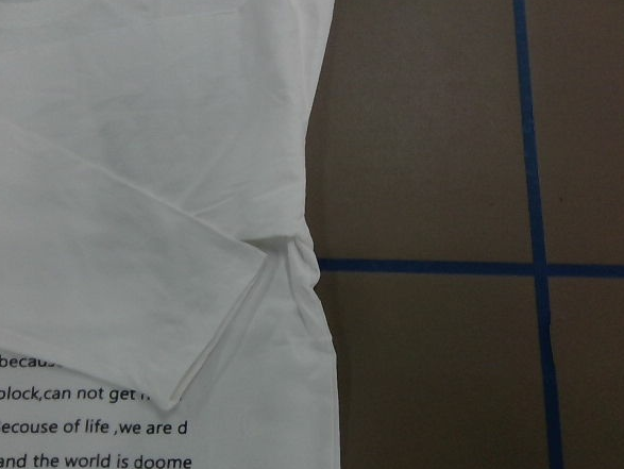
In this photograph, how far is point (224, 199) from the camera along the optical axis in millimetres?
380

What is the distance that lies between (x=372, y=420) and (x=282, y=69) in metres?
0.285

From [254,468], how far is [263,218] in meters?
0.176

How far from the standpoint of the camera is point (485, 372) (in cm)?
35.0

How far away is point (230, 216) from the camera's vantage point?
0.376m

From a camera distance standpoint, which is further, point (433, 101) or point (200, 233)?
point (433, 101)

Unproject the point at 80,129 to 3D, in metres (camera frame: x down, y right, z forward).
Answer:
(-0.085, -0.186, 0.397)

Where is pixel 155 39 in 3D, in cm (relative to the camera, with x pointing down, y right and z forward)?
(-16.5, -13.3, 42.0)

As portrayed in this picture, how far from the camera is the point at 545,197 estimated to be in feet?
1.261

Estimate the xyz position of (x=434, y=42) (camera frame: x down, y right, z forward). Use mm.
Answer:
(-164, 104, 420)

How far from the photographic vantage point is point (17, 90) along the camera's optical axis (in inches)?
16.01

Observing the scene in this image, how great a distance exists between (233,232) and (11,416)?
0.658ft

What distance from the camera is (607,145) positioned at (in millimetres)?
396

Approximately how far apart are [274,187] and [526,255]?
0.199m

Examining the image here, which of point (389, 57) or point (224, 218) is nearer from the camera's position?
point (224, 218)

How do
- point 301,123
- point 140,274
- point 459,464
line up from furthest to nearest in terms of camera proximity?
1. point 301,123
2. point 140,274
3. point 459,464

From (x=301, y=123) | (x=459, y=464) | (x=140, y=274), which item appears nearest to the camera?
(x=459, y=464)

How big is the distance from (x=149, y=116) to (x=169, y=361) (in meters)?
0.195

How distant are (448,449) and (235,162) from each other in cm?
26.2

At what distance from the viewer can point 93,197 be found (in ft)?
1.248

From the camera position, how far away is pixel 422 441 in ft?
1.111

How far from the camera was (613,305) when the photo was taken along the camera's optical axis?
1.189ft

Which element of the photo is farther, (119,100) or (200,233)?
(119,100)
